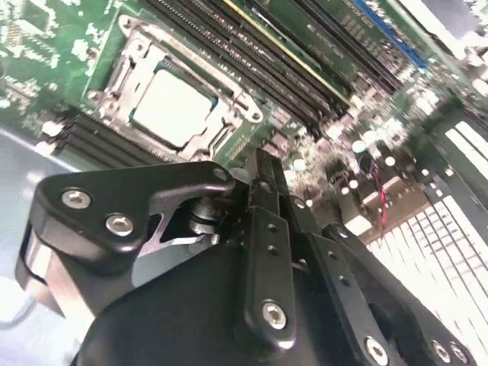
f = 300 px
- How wide is the chip, so I know how far to open the claw, in cm? Roughly is fine.
- ~4cm
- Looking at this photo, is the linkage or the chip farther from where the picture was taken?
- The chip
